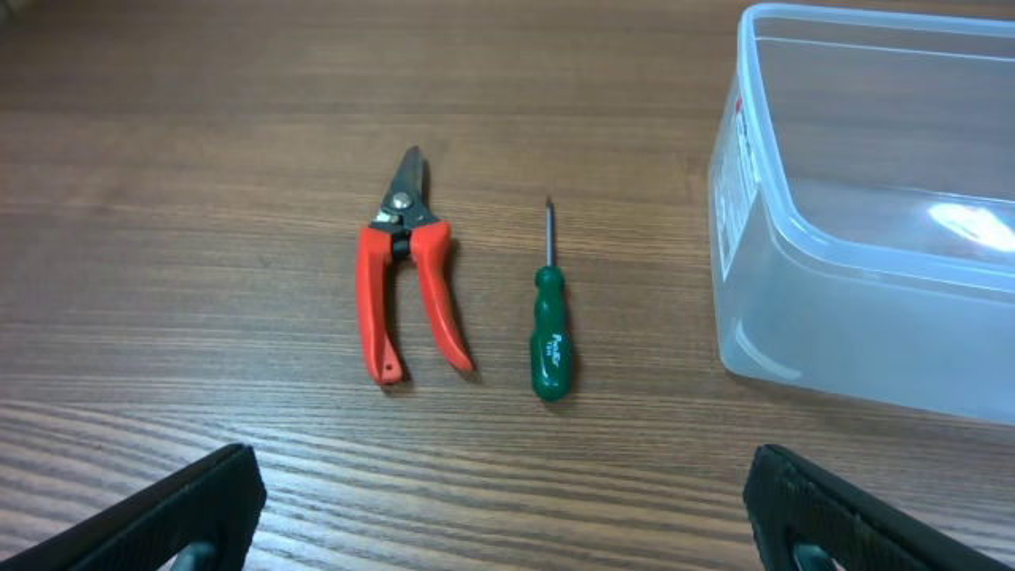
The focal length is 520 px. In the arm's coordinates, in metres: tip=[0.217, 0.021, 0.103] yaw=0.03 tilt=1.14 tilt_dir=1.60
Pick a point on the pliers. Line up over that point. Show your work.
Pliers: pixel (432, 257)
Spot straight below the gripper: below the picture
Gap right in the picture ~ -0.040 m
Gap up in the picture ~ 0.147 m
Picture right, in the arm's axes = (cos(yaw), sin(yaw)) = (cos(0.03), sin(0.03)) = (1.000, 0.030)
Picture up, in the arm's axes = (-sin(yaw), cos(yaw)) = (-0.030, 1.000)
Move = gap right * picture right + gap up * picture up = -0.040 * (1.000, 0.030) + 0.147 * (-0.030, 1.000) = (-0.044, 0.146) m
Goal = tip + move = (0.217, 0.021) + (-0.044, 0.146) = (0.173, 0.167) m
Length of the move = sqrt((-0.044)**2 + 0.146**2) = 0.152 m
Lined up before the move (within 0.02 m)? 0.152 >= 0.02, so no
